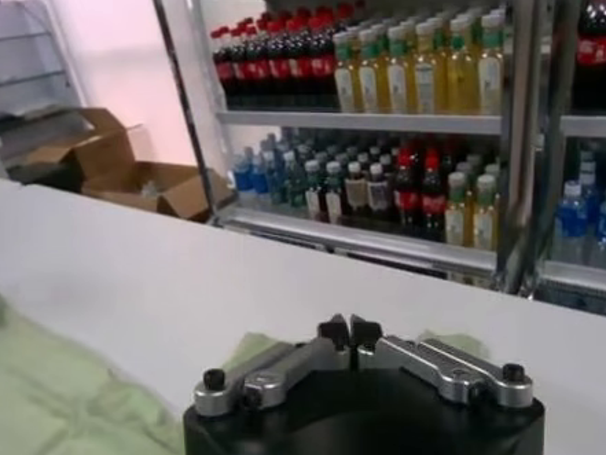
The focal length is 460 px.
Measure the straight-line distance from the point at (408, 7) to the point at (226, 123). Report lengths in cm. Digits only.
63.3

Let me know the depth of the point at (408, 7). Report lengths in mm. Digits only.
1237

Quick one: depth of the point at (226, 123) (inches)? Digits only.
56.7

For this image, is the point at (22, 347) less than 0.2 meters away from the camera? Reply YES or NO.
NO

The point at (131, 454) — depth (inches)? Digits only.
10.7

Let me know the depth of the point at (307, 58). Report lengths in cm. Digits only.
117.8

